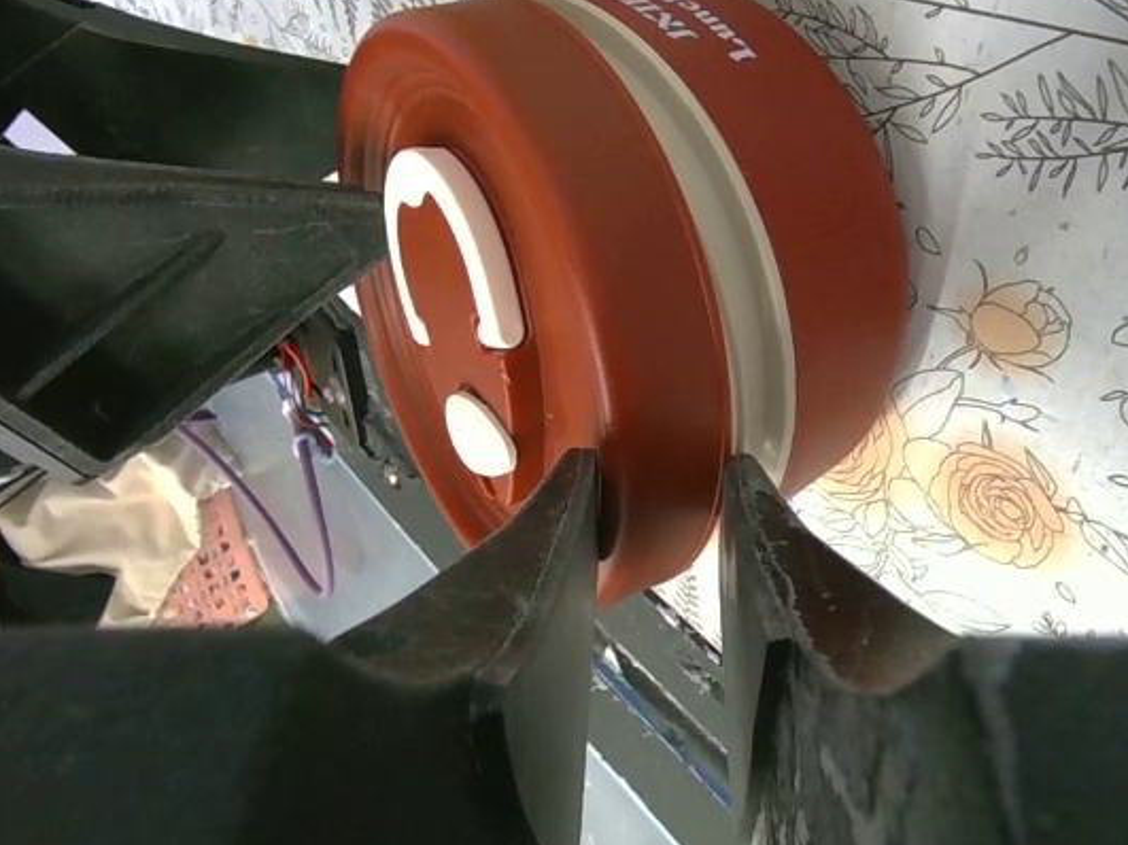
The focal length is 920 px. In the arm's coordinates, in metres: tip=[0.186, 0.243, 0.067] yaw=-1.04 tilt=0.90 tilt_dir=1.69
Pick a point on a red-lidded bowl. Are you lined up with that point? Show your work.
Red-lidded bowl: at (634, 291)
Going straight down, the gripper lands at: (895, 339)
Gap right in the picture ≈ -0.002 m
Gap up in the picture ≈ 0.032 m
Picture right, in the arm's axes = (cos(yaw), sin(yaw)) = (cos(-1.04), sin(-1.04)) = (0.506, -0.862)
Picture up, in the arm's axes = (-sin(yaw), cos(yaw)) = (0.862, 0.506)
Move = gap right · picture right + gap up · picture up = -0.002 · (0.506, -0.862) + 0.032 · (0.862, 0.506) = (0.027, 0.018) m
Target = tip + move = (0.186, 0.243) + (0.027, 0.018) = (0.213, 0.261) m
Distance to move = √(0.027² + 0.018²) = 0.032 m
Lined up (within 0.02 m)? 0.032 ≥ 0.02, so no
